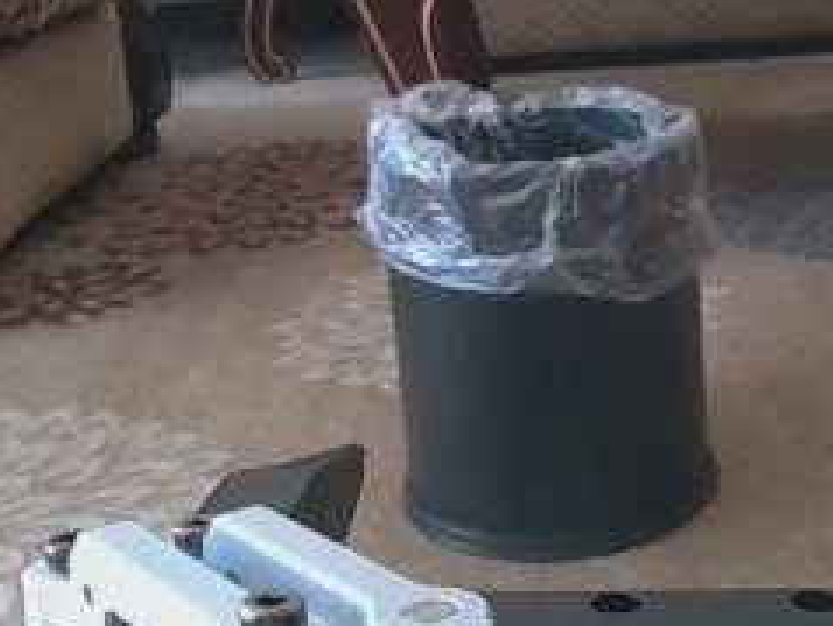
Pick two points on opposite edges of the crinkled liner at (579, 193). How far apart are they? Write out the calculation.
Real size ≈ 22.0 cm
Edges: (369, 188), (705, 196)
Size in pixels = √((705 - 369)² + (196 - 188)²) = 336 px
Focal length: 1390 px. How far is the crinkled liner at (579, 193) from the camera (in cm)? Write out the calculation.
Depth = focal length × real size / size in pixels = 1390 × 22.0 / 336 = 91.0 cm
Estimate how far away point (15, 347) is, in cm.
136.4
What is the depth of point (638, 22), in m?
2.70
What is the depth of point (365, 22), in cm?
148.6
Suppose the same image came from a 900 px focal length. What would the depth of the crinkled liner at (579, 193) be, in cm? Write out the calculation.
Depth = focal length × real size / size in pixels = 900 × 22.0 / 336 = 58.9 cm
